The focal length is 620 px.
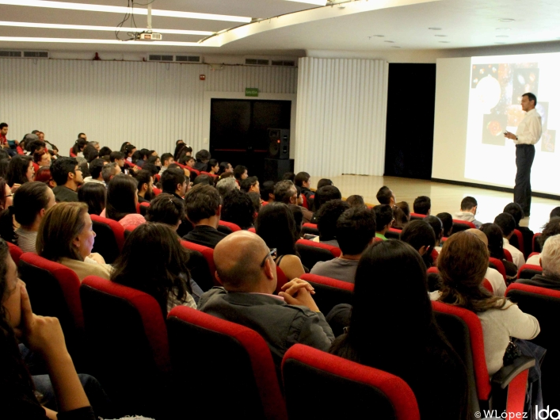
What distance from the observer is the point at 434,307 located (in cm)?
226

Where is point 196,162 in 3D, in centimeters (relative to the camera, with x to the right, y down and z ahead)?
(-150, -84, 1109)

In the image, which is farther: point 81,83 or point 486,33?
point 81,83

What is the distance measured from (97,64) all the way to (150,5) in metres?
7.46

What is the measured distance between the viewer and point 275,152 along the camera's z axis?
13753mm

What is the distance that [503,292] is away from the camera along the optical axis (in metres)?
3.38

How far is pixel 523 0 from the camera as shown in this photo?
24.3 ft

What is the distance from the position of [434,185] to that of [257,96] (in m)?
5.30

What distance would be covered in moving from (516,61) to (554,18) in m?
3.04

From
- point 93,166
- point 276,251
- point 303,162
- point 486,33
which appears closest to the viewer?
point 276,251

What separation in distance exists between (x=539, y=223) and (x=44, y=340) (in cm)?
796

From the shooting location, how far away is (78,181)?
533 cm

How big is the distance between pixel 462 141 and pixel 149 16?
715cm

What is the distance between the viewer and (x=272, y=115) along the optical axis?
53.3ft

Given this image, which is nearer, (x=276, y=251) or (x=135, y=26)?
(x=276, y=251)

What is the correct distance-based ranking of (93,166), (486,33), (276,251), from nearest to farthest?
(276,251) < (93,166) < (486,33)

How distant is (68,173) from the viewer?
5.24 meters

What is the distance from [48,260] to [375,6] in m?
6.88

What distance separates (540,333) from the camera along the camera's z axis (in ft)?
9.55

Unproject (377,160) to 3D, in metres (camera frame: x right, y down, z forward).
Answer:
(2.29, -1.16, 14.72)

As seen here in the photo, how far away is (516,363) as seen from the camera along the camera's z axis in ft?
8.22

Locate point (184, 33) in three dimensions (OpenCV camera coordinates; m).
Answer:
(-1.88, -3.46, 12.17)
